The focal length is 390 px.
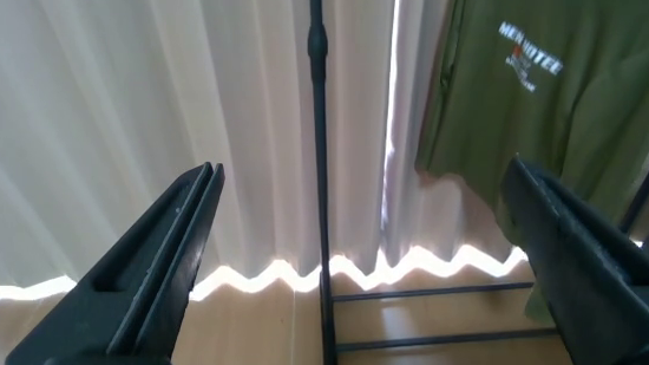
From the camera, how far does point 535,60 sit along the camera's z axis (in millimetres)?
653

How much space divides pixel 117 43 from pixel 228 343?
0.814 metres

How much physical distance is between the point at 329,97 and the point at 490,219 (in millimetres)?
616

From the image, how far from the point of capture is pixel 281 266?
125.3 centimetres

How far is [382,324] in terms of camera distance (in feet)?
3.641

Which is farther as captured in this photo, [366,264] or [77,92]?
[366,264]

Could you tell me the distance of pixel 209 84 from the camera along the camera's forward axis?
845 mm

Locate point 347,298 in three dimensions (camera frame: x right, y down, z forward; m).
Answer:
(0.069, 0.353, 1.173)

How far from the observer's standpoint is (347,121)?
0.944 m

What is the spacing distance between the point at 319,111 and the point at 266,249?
24.49 inches

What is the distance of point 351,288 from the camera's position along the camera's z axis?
1.209 metres

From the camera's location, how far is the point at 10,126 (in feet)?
3.020

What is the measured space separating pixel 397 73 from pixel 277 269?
28.89 inches

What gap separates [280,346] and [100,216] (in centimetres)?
62.7

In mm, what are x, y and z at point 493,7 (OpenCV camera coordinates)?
(301, -311, 682)

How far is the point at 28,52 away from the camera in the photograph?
0.814 meters

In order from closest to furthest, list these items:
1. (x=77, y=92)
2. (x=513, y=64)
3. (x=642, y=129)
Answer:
1. (x=642, y=129)
2. (x=513, y=64)
3. (x=77, y=92)

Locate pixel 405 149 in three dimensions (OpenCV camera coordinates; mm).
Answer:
(198, -82, 950)

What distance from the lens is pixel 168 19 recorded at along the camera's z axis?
0.779 m

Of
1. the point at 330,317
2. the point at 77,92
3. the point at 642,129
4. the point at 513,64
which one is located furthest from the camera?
the point at 330,317

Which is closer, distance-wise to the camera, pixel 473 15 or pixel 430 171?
pixel 473 15

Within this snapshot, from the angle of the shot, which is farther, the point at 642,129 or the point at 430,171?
the point at 430,171

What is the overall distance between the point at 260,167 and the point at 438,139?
0.450 m
